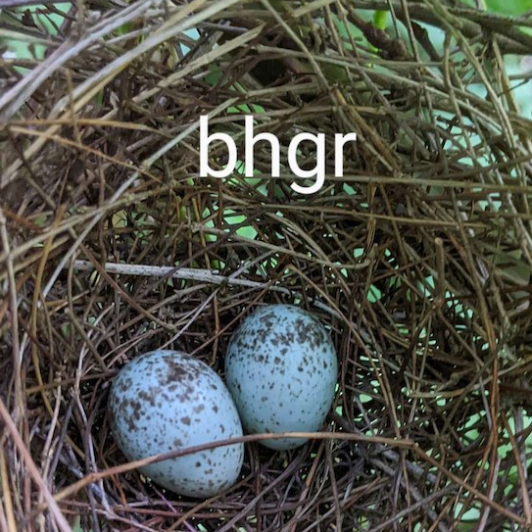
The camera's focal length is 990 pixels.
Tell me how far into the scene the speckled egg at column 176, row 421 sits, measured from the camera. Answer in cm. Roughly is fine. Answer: 14 centimetres
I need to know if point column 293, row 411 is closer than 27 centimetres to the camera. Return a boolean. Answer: true
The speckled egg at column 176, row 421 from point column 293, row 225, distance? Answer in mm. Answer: 35 millimetres
